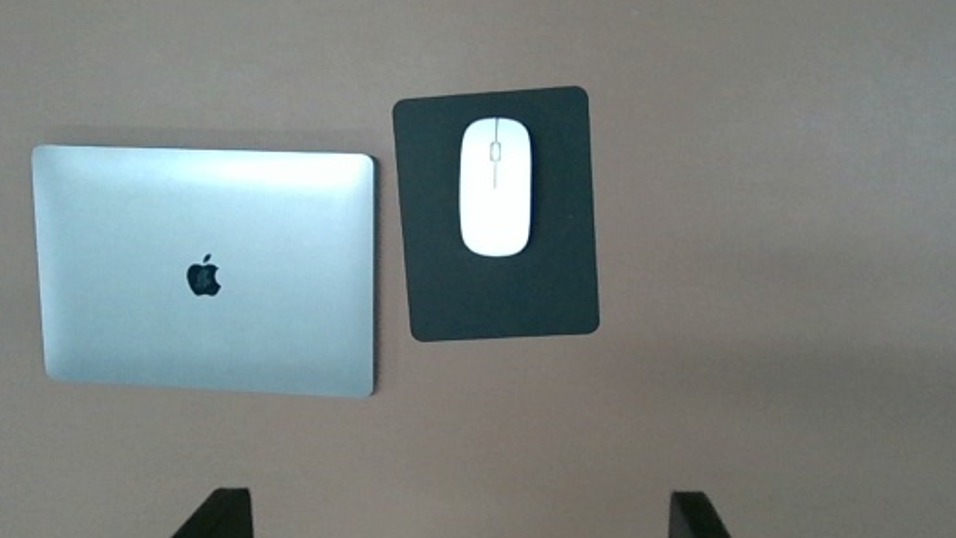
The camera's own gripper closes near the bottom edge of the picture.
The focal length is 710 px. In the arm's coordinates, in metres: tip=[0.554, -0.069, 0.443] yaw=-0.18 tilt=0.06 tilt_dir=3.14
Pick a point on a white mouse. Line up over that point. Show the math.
White mouse: pixel (496, 143)
Spot straight below the gripper: (524, 280)
Error right in the picture ≈ -0.020 m
Error up in the picture ≈ 0.115 m
Picture right, in the arm's axes = (cos(yaw), sin(yaw)) = (cos(-0.18), sin(-0.18)) = (0.984, -0.179)
Picture up, in the arm's axes = (-sin(yaw), cos(yaw)) = (0.179, 0.984)
Move = error right · picture right + error up · picture up = -0.020 · (0.984, -0.179) + 0.115 · (0.179, 0.984) = (0.001, 0.117) m
New position = tip + move = (0.554, -0.069) + (0.001, 0.117) = (0.555, 0.048) m
Length of the move = √(0.001² + 0.117²) = 0.117 m
Already lined up (within 0.02 m)? 0.117 ≥ 0.02, so no
